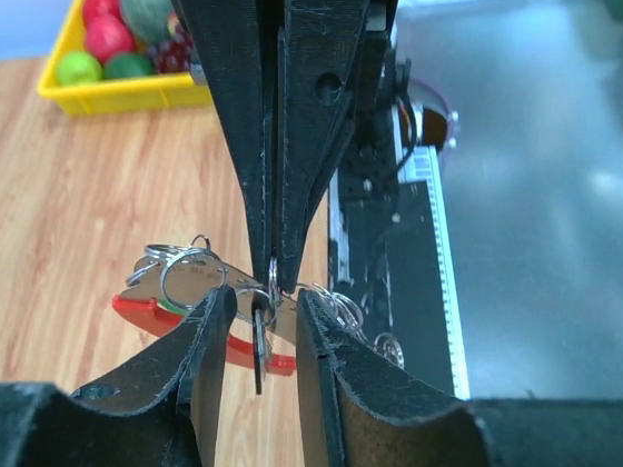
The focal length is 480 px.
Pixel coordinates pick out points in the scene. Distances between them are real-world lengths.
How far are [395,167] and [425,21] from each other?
280mm

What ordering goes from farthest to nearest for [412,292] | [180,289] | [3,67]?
[3,67]
[412,292]
[180,289]

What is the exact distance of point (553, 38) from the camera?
26.96 inches

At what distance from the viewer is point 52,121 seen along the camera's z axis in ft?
2.324

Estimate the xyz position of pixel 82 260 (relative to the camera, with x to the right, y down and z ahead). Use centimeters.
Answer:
(-28.6, 3.4, 57.4)

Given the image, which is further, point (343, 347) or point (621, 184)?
point (621, 184)

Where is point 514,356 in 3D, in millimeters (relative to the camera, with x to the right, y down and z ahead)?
(191, 117, 474)

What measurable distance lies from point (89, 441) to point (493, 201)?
0.572 meters

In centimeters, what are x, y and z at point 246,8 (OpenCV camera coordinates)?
(-1.7, -5.8, 12.4)

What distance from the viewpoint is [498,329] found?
48.8 cm

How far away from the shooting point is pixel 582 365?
0.465 metres

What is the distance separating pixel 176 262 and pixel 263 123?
0.058 meters

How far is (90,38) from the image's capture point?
2.269 feet

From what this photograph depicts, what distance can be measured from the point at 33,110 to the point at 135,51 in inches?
7.51

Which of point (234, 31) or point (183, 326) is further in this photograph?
point (234, 31)

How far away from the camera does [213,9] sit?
0.124m

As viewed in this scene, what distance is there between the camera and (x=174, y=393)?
0.236 feet

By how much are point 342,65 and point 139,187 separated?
543mm

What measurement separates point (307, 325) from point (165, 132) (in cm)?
61.7

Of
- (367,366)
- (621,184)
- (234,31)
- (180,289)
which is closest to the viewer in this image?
(367,366)

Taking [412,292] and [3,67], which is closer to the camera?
[412,292]

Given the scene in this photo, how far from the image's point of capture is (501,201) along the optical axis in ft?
1.842

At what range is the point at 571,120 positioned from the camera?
611 mm
